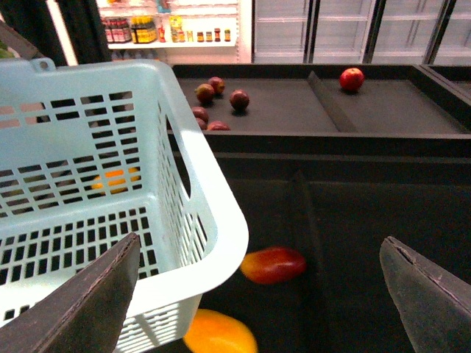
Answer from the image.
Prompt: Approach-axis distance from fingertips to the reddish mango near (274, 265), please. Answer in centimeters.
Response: 28.4 centimeters.

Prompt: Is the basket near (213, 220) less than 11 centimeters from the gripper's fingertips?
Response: Yes.

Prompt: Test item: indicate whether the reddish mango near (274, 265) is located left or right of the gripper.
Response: Right.

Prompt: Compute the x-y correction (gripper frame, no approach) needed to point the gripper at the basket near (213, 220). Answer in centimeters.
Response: Left by 2.2 centimeters, down by 4.2 centimeters.

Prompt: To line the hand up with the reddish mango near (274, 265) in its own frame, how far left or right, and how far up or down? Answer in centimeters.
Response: Right by 5.8 centimeters, down by 30.6 centimeters.

